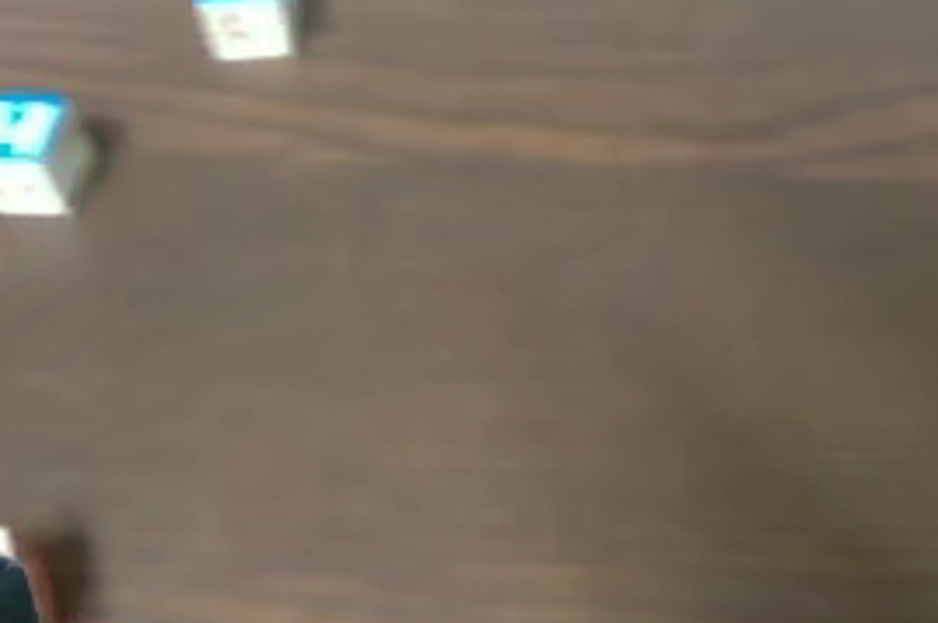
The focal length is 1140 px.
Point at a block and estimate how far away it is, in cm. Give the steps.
Position in the image: (246, 12)
Edges: (197, 5), (292, 5)
Span in the image = 292 - 197 = 95 px
Real span ≈ 3.5 cm
Depth = focal length * real span / span in the image = 1140 * 3.5 / 95 = 42.0 cm
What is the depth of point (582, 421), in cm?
35.2
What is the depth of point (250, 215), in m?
0.400
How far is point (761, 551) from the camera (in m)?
0.327
